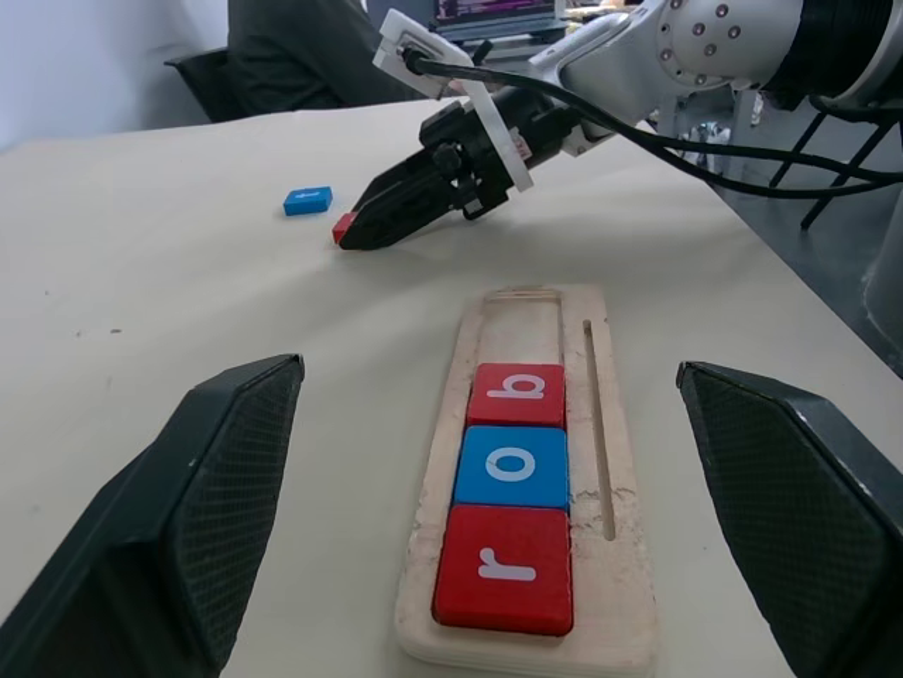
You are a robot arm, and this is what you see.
Would you mind estimating how wide the red block at <505, 557> is? Answer in inches.
Answer:
1.2
Does the blue block at <512, 465> measure wider than 0.6 in across?
Answer:
yep
From the blue block at <512, 465>, how far is the red block at <505, 557>? Answer in inches.
Answer:
1.1
Which of these is closer to the viewer: the red block at <505, 557> or the blue block at <512, 465>?
Answer:
red block
